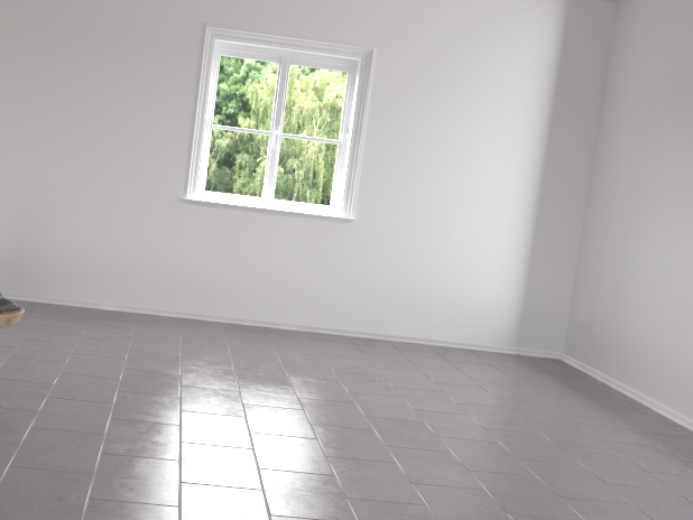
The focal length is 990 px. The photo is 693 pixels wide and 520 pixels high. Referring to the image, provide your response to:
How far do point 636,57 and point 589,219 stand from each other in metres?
1.19

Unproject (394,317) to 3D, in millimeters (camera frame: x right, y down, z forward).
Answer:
(345, 424, 7363)

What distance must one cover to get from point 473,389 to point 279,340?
144 centimetres

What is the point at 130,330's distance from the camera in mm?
6352

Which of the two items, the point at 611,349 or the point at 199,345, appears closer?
the point at 199,345

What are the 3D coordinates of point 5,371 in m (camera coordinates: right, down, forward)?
(-1.68, 0.55, 4.78)

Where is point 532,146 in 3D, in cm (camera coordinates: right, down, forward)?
(134, -83, 740)

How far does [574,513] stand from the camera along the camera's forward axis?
12.7ft

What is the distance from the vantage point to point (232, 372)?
551 cm

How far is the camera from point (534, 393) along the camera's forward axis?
6.12 metres

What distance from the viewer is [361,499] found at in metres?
3.66

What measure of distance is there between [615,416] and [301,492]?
8.99ft

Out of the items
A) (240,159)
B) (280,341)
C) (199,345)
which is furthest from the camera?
(240,159)

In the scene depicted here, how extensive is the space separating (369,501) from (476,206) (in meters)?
4.03

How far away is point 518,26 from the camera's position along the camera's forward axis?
729 centimetres

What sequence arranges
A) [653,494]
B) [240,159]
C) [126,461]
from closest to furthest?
[126,461], [653,494], [240,159]

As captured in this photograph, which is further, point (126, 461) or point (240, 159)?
point (240, 159)

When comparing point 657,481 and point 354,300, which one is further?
point 354,300

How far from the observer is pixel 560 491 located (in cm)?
414

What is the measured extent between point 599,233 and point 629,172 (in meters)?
0.55

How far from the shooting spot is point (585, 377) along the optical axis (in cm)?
697

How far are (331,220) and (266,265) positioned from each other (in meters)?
0.57

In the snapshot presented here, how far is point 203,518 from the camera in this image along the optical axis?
10.6 ft
